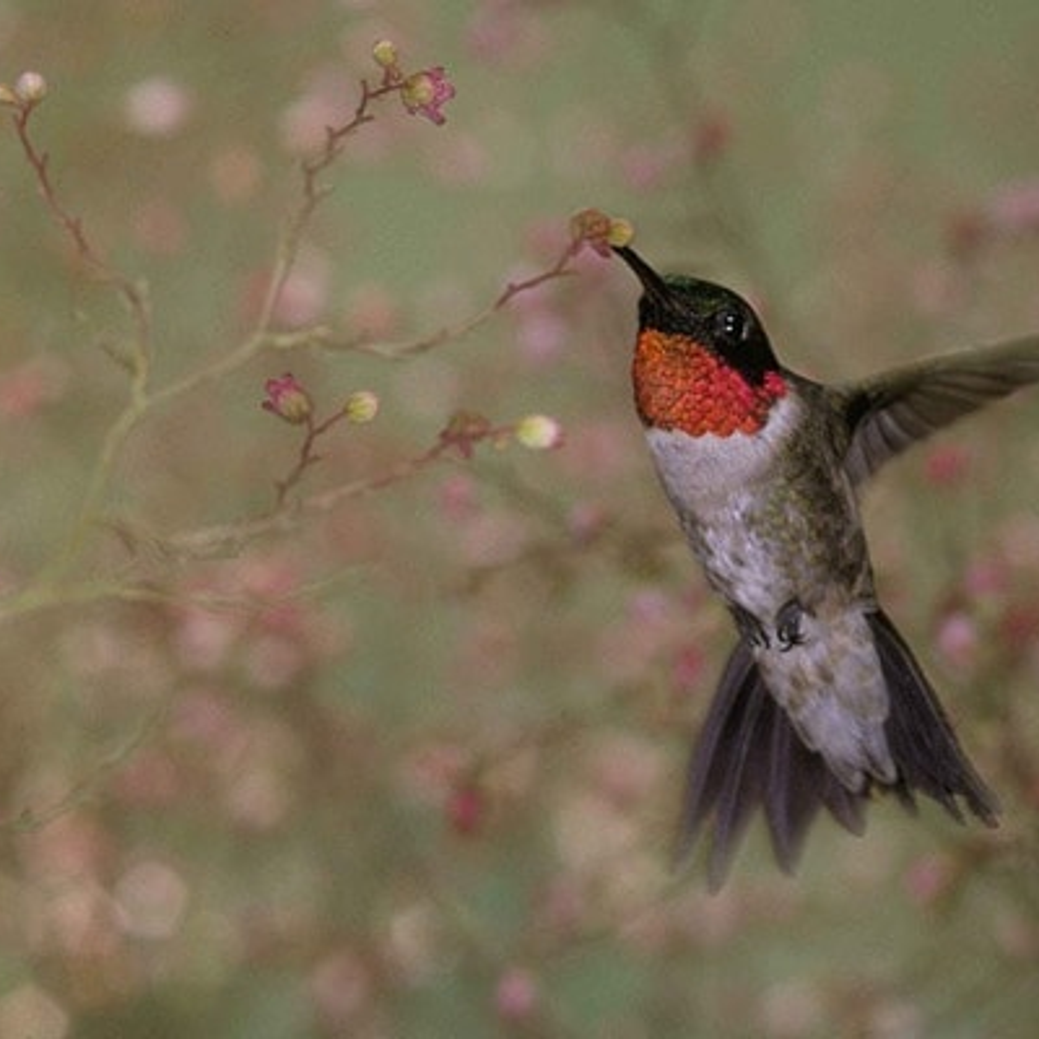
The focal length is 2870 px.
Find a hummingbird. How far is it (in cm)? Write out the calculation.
Position in the image: (803, 559)
Opposite edges: (736, 294), (793, 866)
Size in the image = sqrt((793 - 736)^2 + (866 - 294)^2) = 575 px
Real size ≈ 7.3 cm
Distance from the camera = focal length * real size / size in the image = 2870 * 7.3 / 575 = 36.4 cm
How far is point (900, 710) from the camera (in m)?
0.372
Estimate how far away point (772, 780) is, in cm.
38.2
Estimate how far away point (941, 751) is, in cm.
36.6
